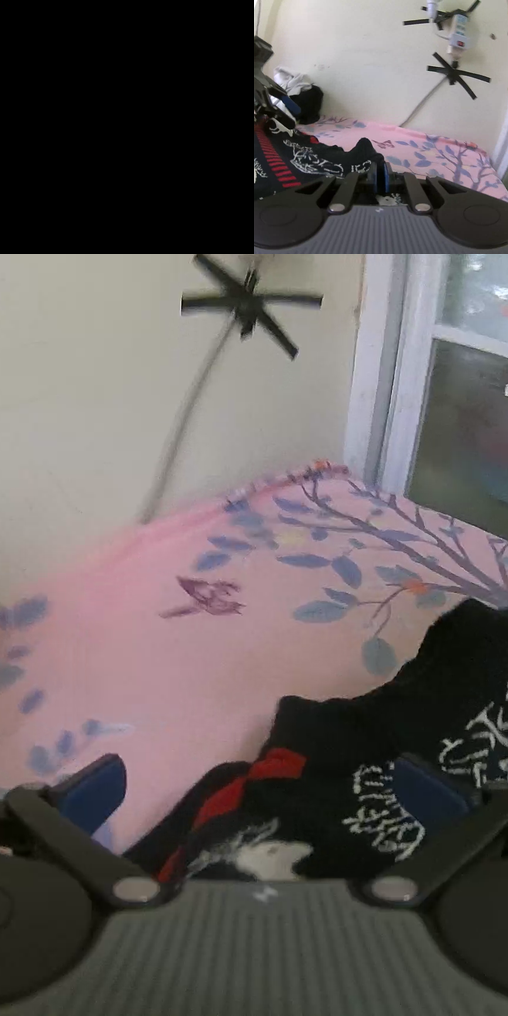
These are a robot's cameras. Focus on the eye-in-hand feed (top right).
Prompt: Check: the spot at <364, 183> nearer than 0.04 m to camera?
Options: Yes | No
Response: No

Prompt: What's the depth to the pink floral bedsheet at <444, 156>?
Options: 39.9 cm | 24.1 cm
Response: 39.9 cm

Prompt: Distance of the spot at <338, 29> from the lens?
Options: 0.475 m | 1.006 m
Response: 0.475 m

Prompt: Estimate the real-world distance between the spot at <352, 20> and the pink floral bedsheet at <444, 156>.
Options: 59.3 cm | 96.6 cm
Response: 59.3 cm

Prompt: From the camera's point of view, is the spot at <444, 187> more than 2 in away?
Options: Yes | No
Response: Yes

